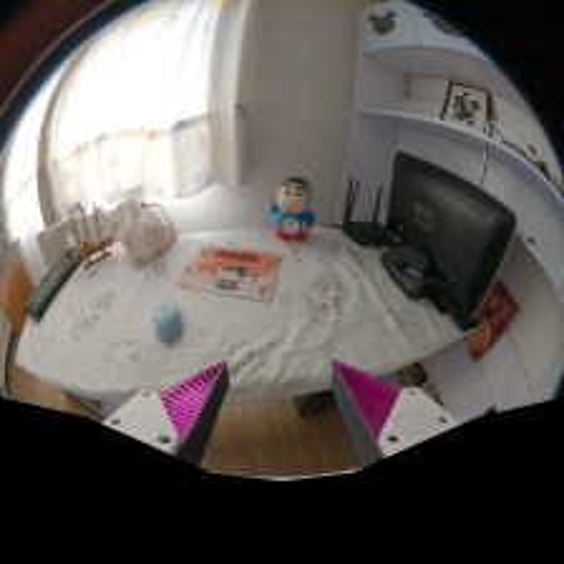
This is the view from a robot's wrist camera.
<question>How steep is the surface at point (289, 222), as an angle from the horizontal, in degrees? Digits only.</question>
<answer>89</answer>
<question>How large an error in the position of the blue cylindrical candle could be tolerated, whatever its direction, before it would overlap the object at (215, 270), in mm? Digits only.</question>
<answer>103</answer>
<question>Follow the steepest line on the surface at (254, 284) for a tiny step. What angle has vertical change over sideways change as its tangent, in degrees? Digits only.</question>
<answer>0</answer>
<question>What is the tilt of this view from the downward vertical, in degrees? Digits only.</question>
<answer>50</answer>
